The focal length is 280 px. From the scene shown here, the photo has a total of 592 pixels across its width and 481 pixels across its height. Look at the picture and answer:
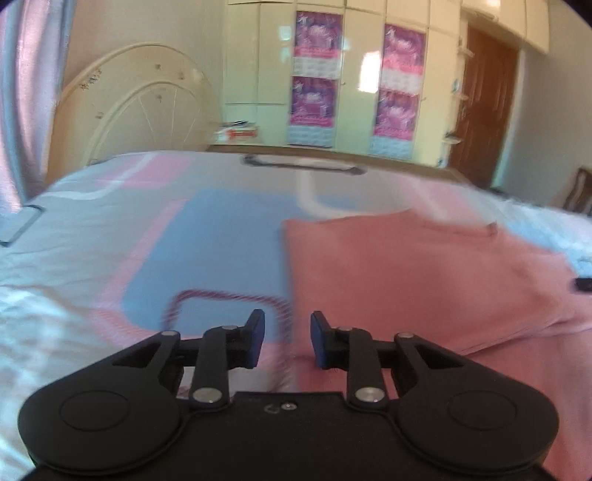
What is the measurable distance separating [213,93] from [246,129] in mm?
430

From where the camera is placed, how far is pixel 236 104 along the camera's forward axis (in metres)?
2.176

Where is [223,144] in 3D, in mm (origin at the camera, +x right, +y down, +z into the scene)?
(-528, -825, 1966)

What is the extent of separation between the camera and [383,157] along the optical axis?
94.93 inches

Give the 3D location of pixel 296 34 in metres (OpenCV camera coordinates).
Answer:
(0.040, -1.825, 1.792)

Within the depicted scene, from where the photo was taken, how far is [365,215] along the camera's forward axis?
377 millimetres

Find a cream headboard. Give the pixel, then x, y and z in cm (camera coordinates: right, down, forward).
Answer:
(144, 103), at (-65.3, -65.2, 96.2)

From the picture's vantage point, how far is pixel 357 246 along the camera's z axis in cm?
31.9

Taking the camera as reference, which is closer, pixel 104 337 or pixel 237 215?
pixel 104 337

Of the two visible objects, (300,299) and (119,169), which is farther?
(119,169)

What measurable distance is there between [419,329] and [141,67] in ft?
4.347

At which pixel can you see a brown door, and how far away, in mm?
(484, 107), 2328 mm

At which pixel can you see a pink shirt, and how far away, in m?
[418,273], 0.285 m

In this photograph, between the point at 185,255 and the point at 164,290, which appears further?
the point at 185,255

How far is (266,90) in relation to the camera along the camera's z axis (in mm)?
2103

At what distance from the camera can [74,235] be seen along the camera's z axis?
0.908 ft

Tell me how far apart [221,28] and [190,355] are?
2.549 m

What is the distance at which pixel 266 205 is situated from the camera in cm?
38.2

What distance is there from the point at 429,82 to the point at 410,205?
2.360 m

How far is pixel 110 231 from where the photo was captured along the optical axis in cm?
29.5
